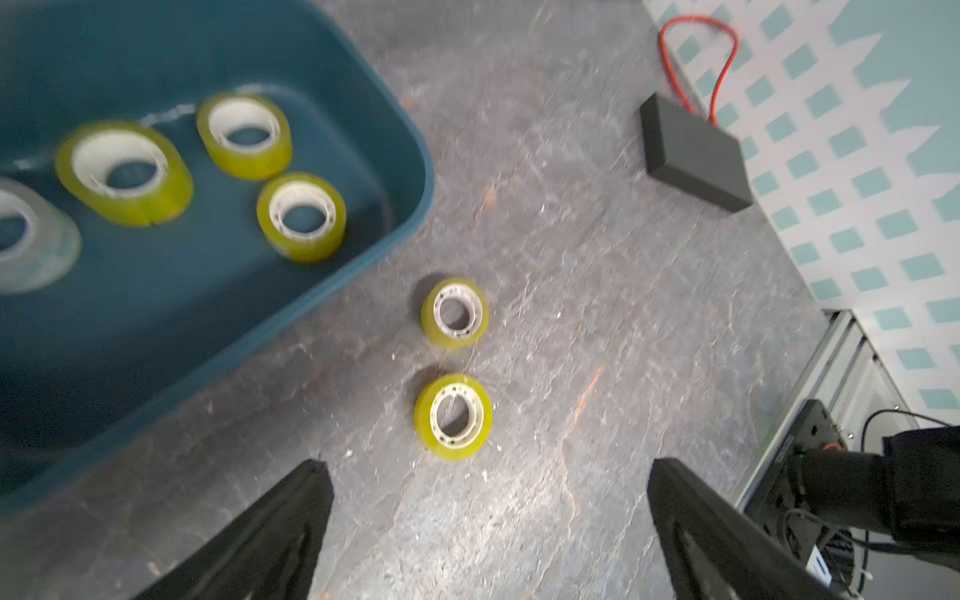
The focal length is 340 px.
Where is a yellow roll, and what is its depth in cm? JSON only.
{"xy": [295, 190], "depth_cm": 20.9}
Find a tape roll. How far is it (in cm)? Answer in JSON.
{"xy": [108, 144], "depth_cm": 17.6}
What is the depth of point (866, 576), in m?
0.353
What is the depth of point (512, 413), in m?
0.245
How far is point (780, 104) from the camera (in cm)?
49.4
